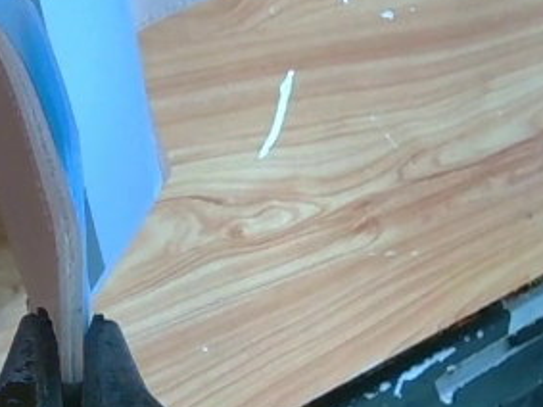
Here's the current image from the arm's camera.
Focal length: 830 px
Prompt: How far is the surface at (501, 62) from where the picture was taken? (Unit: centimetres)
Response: About 40.3 cm.

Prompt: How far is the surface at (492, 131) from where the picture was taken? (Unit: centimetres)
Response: About 40.3 cm.

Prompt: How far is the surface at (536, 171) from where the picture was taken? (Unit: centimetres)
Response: About 43.3 cm.

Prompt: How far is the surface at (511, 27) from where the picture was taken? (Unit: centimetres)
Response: About 40.6 cm.

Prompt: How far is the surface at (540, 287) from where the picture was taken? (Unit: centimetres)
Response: About 44.9 cm.

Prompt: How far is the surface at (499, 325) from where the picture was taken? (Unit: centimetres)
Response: About 42.1 cm.

